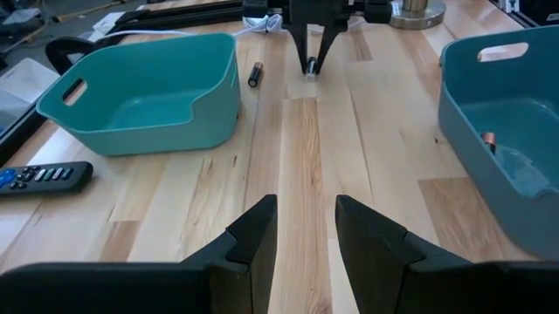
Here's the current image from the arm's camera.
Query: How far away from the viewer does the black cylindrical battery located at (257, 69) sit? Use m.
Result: roughly 0.415 m
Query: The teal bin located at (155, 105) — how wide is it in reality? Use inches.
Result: roughly 8.1 in
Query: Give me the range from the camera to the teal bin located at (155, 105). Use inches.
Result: roughly 15.8 in
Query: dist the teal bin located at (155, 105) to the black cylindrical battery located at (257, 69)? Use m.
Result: roughly 0.154 m
